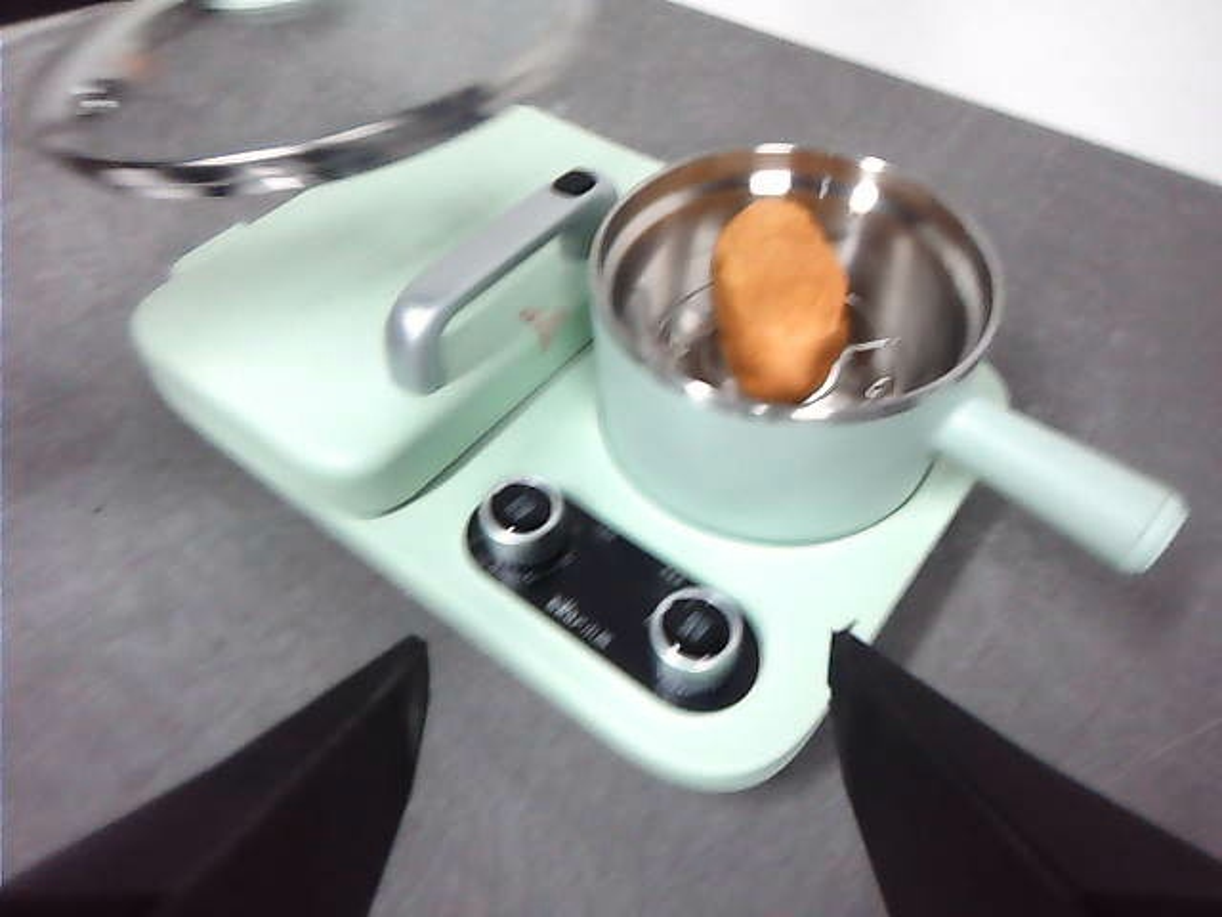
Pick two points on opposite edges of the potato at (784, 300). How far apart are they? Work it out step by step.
Actual size ≈ 5.1 cm
Edges: (715, 300), (844, 300)
Size in pixels = 844 − 715 = 129 px
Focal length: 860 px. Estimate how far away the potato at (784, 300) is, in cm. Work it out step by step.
Depth = focal length × actual size / size in pixels = 860 × 5.1 / 129 = 34.0 cm
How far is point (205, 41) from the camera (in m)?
0.364
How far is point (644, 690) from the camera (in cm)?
31.8
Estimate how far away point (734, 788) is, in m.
0.310
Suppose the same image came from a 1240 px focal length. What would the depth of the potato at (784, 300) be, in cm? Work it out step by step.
Depth = focal length × actual size / size in pixels = 1240 × 5.1 / 129 = 49.0 cm
